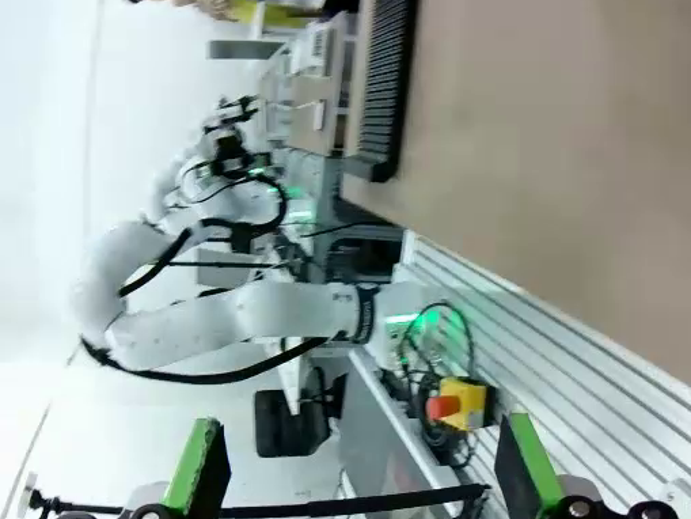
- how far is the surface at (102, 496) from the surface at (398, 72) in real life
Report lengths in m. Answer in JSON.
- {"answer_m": 3.16}
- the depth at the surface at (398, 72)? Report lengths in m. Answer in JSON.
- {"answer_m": 0.78}
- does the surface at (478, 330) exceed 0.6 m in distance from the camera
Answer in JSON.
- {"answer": true}
